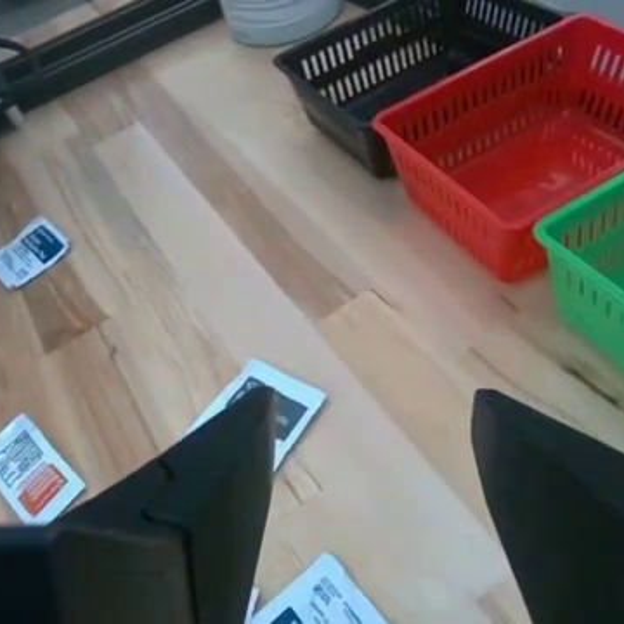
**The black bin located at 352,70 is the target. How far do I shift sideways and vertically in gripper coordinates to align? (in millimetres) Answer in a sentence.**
To center the black bin located at 352,70 on the tool axis, the gripper moves 10 mm right and 77 mm up.

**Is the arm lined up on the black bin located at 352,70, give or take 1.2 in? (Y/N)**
N.

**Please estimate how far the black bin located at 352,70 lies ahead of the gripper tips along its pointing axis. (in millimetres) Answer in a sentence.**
Along the gripper's pointing direction, the black bin located at 352,70 lies ahead of the fingertips by 339 mm.

